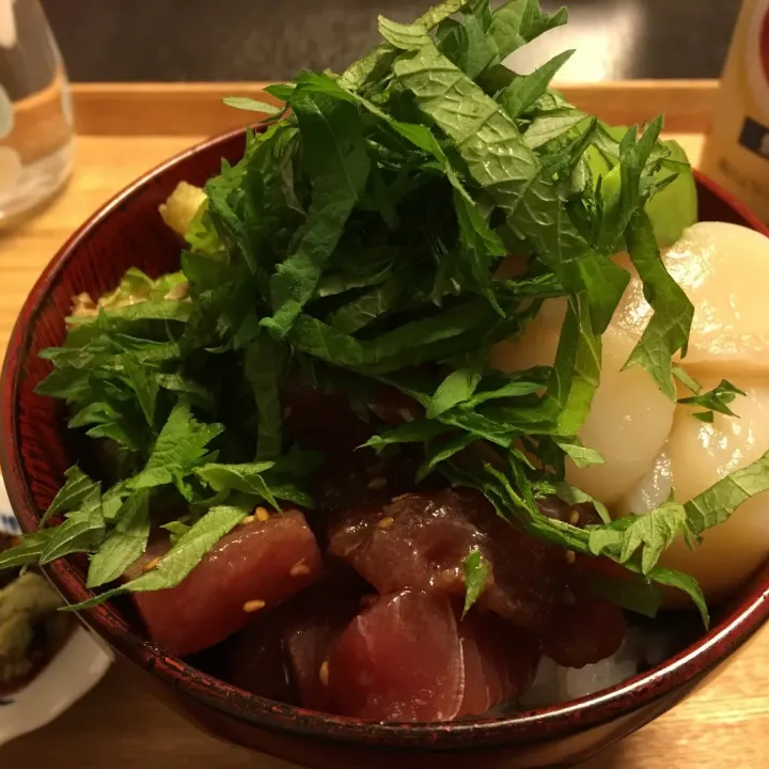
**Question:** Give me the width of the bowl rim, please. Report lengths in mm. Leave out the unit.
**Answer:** 120

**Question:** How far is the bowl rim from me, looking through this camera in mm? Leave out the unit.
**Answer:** 214

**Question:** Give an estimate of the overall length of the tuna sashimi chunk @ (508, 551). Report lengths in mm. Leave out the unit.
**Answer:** 48

